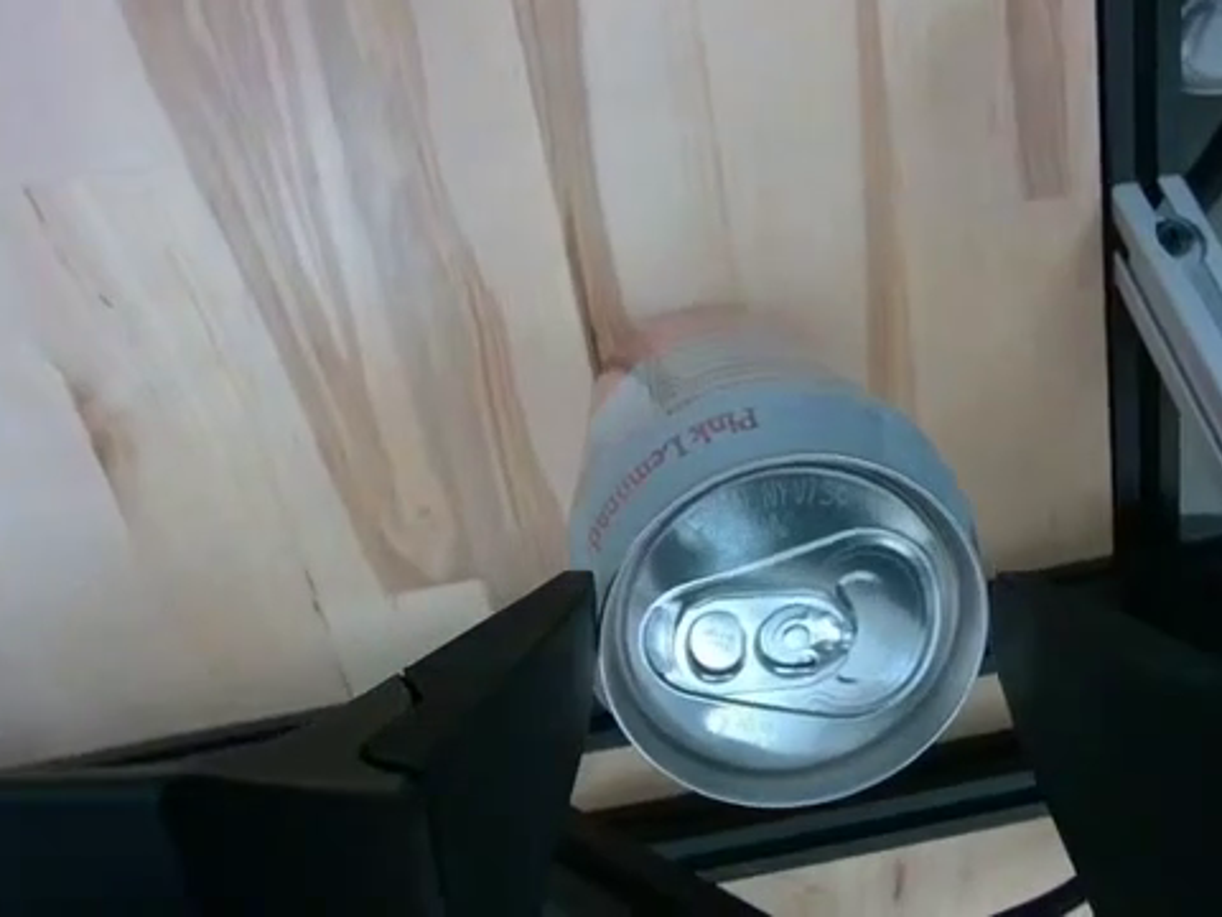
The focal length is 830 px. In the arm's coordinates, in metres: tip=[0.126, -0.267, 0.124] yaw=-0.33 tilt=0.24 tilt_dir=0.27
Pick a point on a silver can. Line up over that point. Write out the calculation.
Silver can: pixel (772, 612)
Spot straight below the gripper: (772, 579)
Gap right in the image ~ 0.000 m
Gap up in the image ~ -0.005 m
Image right, in the arm's axes = (cos(yaw), sin(yaw)) = (cos(-0.33), sin(-0.33)) = (0.946, -0.324)
Image up, in the arm's axes = (-sin(yaw), cos(yaw)) = (0.324, 0.946)
Move = gap right * image right + gap up * image up = 0.000 * (0.946, -0.324) + (-0.005) * (0.324, 0.946) = (-0.002, -0.005) m
Goal = tip + move = (0.126, -0.267) + (-0.002, -0.005) = (0.124, -0.272) m
Length of the move = sqrt((-0.002)**2 + (-0.005)**2) = 0.005 m
Already lined up (within 0.02 m)? 0.005 < 0.02, so yes
